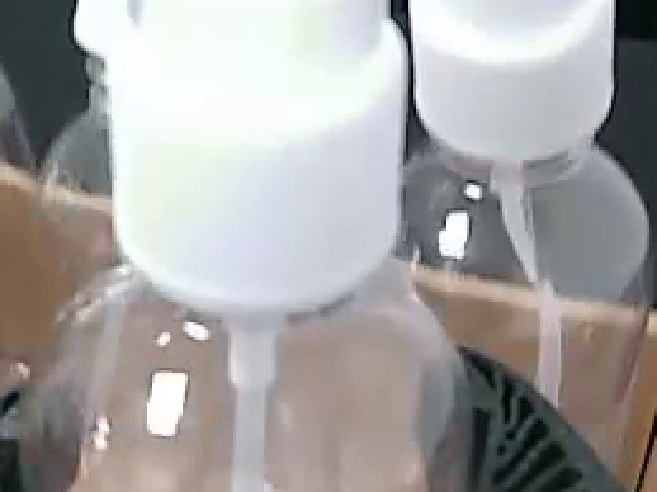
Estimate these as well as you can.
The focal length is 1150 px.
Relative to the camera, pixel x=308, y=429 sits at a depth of 10.7cm.
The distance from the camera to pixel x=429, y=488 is 11.3cm.
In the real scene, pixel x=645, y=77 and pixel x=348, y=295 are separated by 23.8cm, point to point.
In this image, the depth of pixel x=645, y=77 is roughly 32.1cm.
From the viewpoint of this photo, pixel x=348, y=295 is 10.6cm away.
